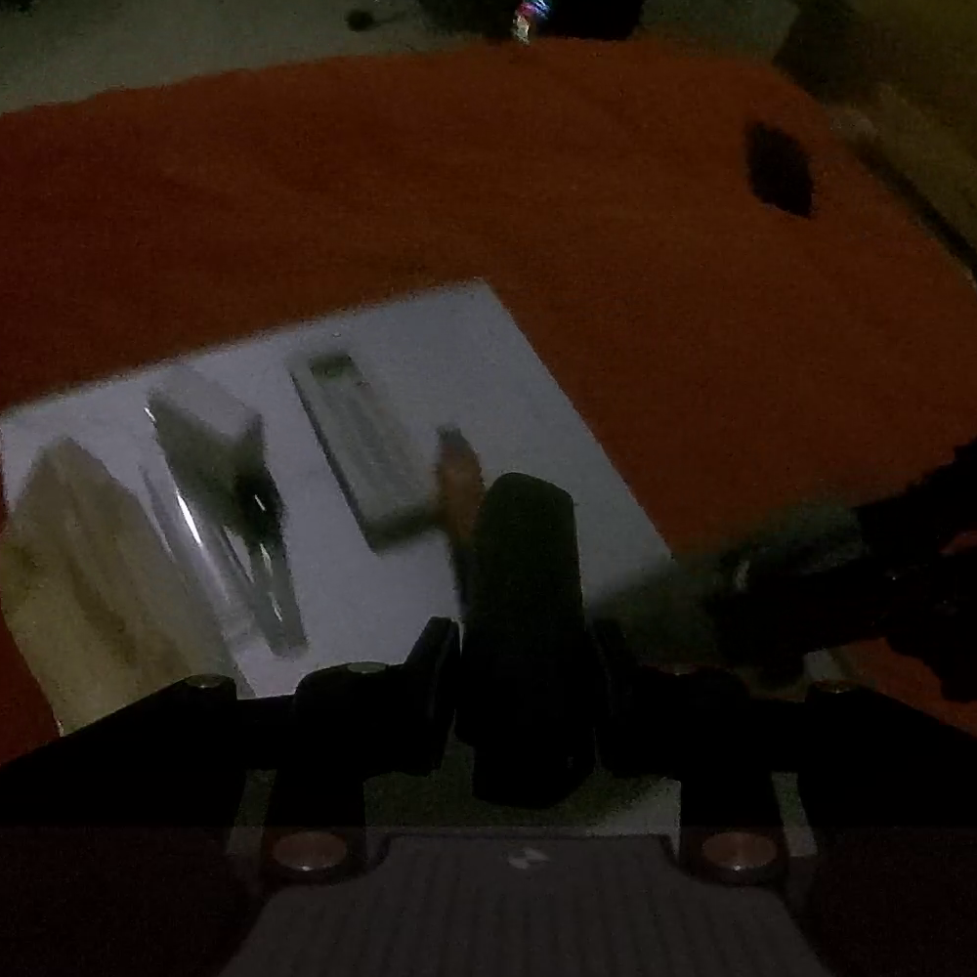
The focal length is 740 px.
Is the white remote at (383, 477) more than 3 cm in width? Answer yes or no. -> Yes.
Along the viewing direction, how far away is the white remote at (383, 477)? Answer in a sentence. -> The white remote at (383, 477) has a depth from the camera of 15.5 in.
